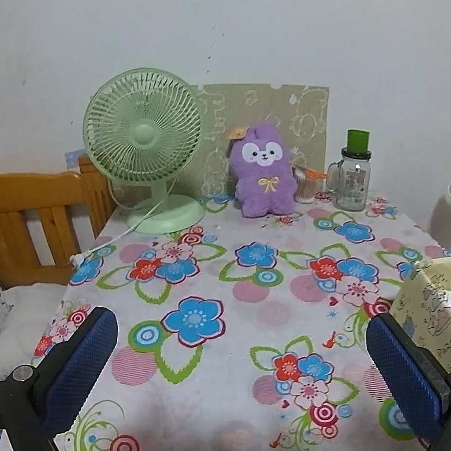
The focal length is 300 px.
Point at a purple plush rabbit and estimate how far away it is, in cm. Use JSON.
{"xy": [260, 161], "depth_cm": 64.7}
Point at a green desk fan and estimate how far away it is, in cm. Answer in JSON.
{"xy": [143, 119], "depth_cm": 46.2}
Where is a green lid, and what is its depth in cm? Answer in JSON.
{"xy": [357, 143], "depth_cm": 62.3}
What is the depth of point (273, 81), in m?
0.671
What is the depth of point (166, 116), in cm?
47.5
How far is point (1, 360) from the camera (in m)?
0.372
